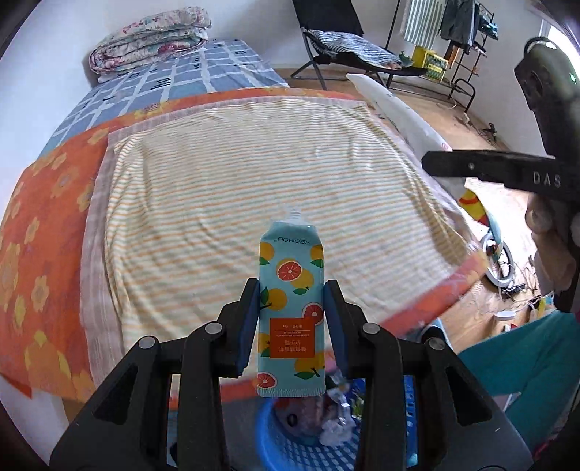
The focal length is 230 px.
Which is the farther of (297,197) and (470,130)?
(470,130)

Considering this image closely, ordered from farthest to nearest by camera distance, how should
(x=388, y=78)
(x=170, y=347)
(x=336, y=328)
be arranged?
1. (x=388, y=78)
2. (x=336, y=328)
3. (x=170, y=347)

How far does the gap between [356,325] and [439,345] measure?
0.116 ft

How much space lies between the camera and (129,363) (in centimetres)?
5.2

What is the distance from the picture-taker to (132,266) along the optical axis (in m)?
0.22

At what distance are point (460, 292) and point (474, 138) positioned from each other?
202.5cm

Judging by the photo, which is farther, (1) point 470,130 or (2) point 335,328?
(1) point 470,130

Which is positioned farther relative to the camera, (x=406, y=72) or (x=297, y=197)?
(x=406, y=72)

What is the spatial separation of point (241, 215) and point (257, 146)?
14.5cm

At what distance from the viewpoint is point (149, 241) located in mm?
244

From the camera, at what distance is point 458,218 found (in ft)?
1.12

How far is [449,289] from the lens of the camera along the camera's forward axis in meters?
0.27

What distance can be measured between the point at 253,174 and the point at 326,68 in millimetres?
1921

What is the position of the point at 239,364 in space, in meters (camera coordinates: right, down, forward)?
(-0.017, 0.045, 0.067)

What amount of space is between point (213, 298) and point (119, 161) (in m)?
0.31

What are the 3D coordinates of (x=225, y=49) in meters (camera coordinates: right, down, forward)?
(-0.377, -1.072, 0.929)

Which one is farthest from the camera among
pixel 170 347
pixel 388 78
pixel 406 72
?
pixel 388 78

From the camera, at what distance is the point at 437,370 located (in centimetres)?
5.2

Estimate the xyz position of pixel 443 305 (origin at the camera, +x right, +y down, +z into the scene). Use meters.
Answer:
(0.222, 0.104, 0.261)

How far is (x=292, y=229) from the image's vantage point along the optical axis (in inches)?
4.91

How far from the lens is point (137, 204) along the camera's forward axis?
0.27 meters

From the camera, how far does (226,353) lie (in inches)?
2.69

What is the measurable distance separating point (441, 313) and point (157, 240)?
39.9 cm
